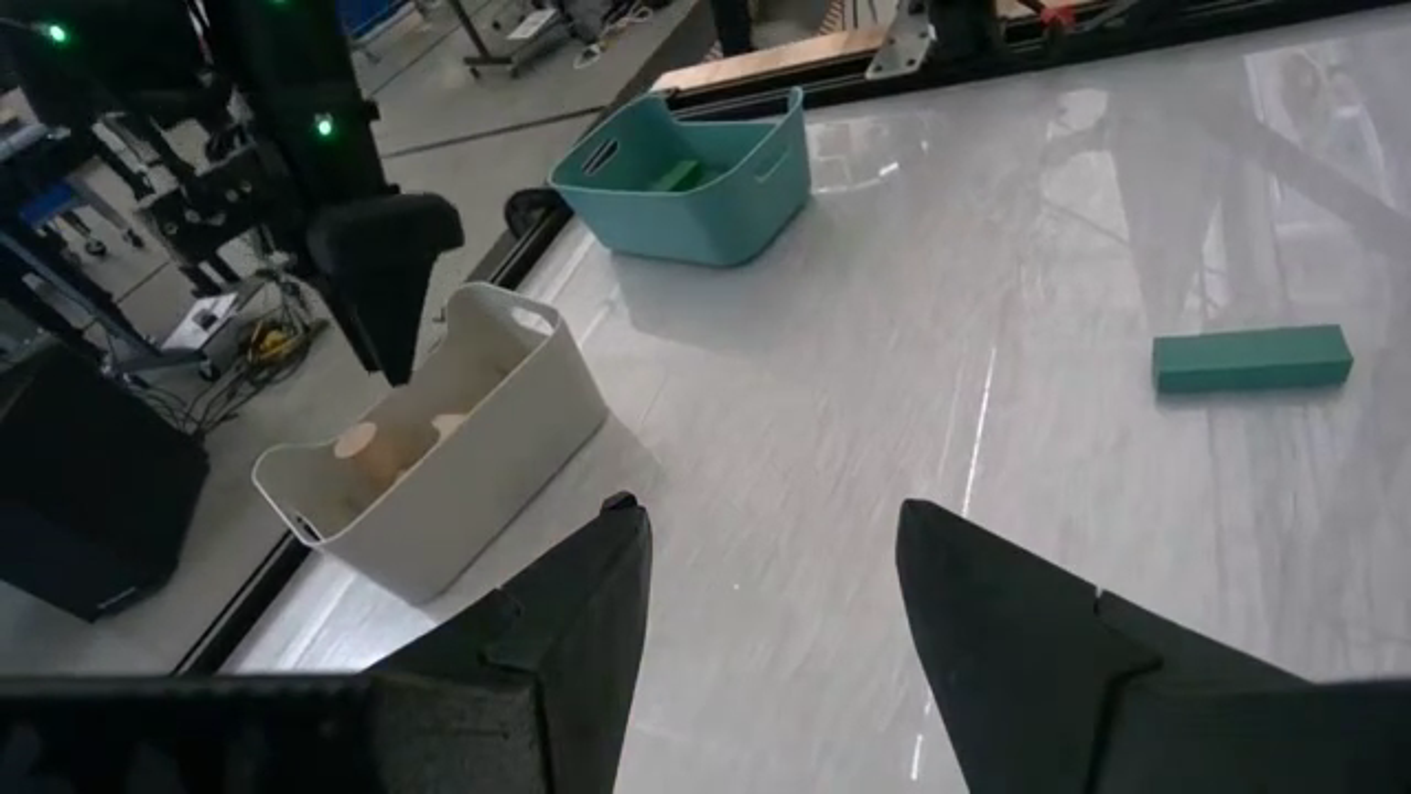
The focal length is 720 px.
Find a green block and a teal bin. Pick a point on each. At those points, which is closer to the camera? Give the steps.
Green block: pixel (1275, 356), depth: about 31.7 cm
Teal bin: pixel (677, 217), depth: about 53.3 cm
Depths: 31.7 < 53.3
Closer to the camera: green block
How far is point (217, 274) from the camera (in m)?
3.24
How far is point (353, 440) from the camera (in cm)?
47.2
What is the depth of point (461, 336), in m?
0.53
